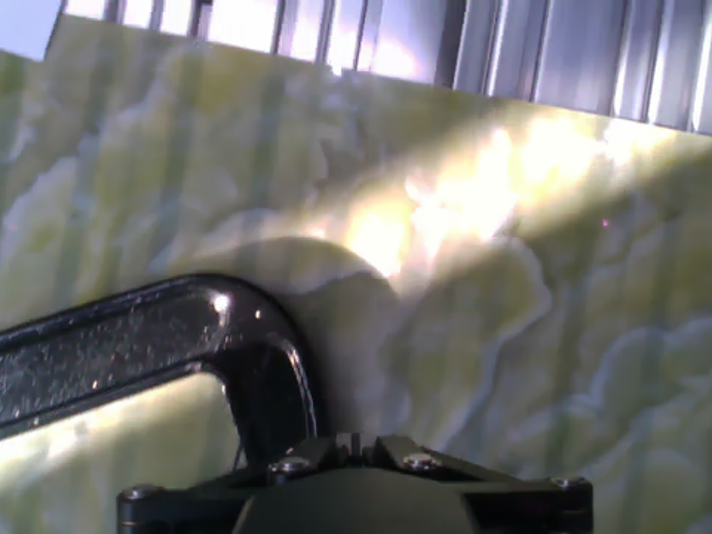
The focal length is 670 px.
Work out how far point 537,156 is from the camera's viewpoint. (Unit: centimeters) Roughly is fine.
~32 cm
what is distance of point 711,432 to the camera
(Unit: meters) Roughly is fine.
~0.32 m
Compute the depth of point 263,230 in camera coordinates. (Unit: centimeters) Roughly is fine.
~31 cm
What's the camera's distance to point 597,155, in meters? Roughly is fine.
~0.32 m
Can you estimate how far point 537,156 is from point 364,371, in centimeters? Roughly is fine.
~13 cm
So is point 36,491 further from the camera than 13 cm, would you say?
Yes
